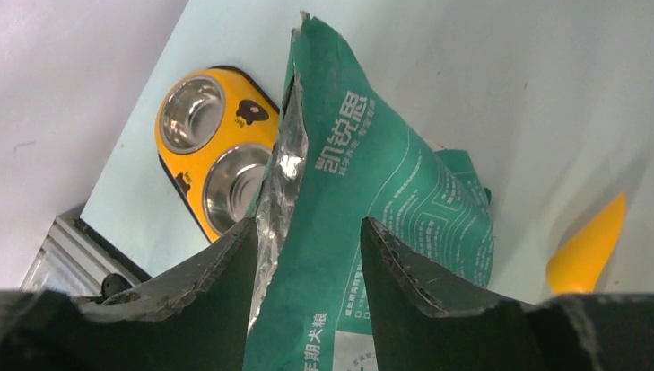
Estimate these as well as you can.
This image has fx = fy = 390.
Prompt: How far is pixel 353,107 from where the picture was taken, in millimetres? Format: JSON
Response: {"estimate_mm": 161}

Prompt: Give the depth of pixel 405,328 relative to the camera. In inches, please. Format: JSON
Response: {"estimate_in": 3.1}

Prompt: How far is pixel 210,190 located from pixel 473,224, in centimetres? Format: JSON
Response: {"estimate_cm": 41.6}

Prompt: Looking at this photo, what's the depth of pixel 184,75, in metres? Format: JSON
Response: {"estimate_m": 0.694}

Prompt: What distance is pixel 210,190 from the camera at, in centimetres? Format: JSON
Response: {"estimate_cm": 56.1}

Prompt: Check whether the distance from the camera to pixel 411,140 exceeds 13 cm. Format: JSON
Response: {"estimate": true}

